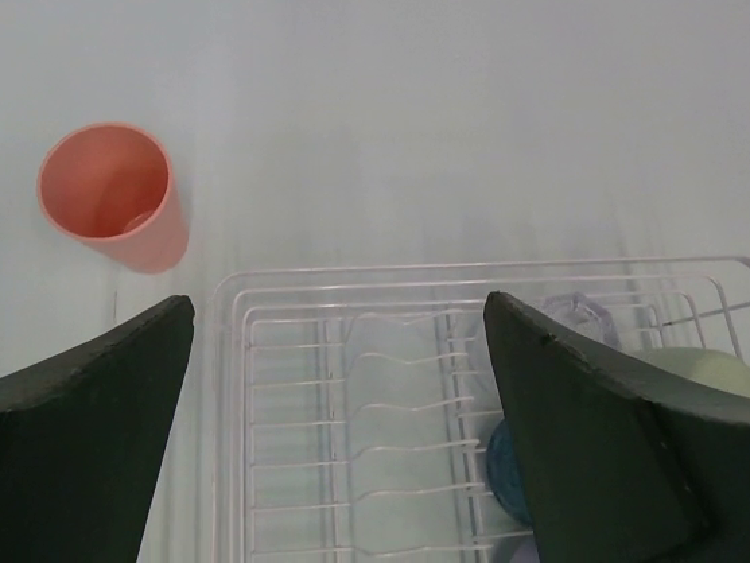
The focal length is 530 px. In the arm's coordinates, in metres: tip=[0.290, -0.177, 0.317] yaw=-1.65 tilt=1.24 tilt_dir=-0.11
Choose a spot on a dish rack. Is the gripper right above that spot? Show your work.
Dish rack: at (358, 407)
Where the gripper would land: (307, 395)
Error right in the picture ≈ 0.043 m
Error up in the picture ≈ -0.010 m
Picture right, in the arm's axes = (cos(yaw), sin(yaw)) = (cos(-1.65), sin(-1.65)) = (-0.079, -0.997)
Picture up, in the arm's axes = (-sin(yaw), cos(yaw)) = (0.997, -0.079)
Move = error right * picture right + error up * picture up = 0.043 * (-0.079, -0.997) + (-0.010) * (0.997, -0.079) = (-0.013, -0.042) m
New position = tip + move = (0.290, -0.177) + (-0.013, -0.042) = (0.277, -0.219) m
Distance to move = sqrt((-0.013)^2 + (-0.042)^2) = 0.044 m
Lined up (within 0.02 m)? 0.044 >= 0.02, so no
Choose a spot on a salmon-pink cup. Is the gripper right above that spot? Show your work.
Salmon-pink cup: at (107, 193)
Where the gripper would land: (307, 395)
Error right in the picture ≈ -0.162 m
Error up in the picture ≈ 0.148 m
Picture right, in the arm's axes = (cos(yaw), sin(yaw)) = (cos(-1.65), sin(-1.65)) = (-0.079, -0.997)
Picture up, in the arm's axes = (-sin(yaw), cos(yaw)) = (0.997, -0.079)
Move = error right * picture right + error up * picture up = -0.162 * (-0.079, -0.997) + 0.148 * (0.997, -0.079) = (0.160, 0.150) m
New position = tip + move = (0.290, -0.177) + (0.160, 0.150) = (0.450, -0.027) m
Distance to move = sqrt(0.160^2 + 0.150^2) = 0.219 m
Lined up (within 0.02 m)? 0.219 >= 0.02, so no
